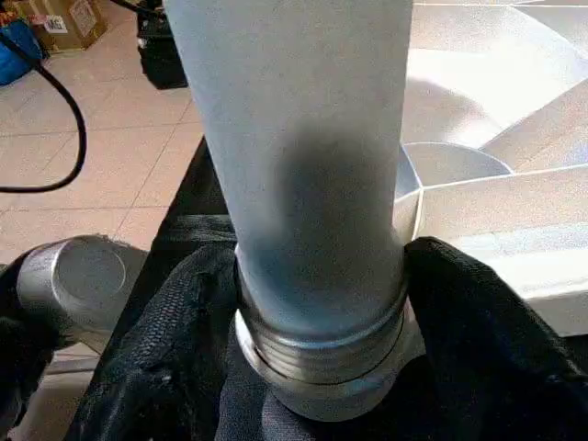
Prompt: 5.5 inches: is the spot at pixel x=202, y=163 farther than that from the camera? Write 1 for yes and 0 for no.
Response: 1

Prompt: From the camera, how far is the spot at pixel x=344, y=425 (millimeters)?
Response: approximately 132 millimeters

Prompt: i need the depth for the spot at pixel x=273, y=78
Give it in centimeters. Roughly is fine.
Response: approximately 5 centimeters

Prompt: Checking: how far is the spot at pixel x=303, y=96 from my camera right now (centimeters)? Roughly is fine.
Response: approximately 6 centimeters

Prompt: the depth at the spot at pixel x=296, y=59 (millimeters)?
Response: approximately 52 millimeters

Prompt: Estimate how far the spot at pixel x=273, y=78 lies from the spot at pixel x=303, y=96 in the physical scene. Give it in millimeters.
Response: approximately 5 millimeters

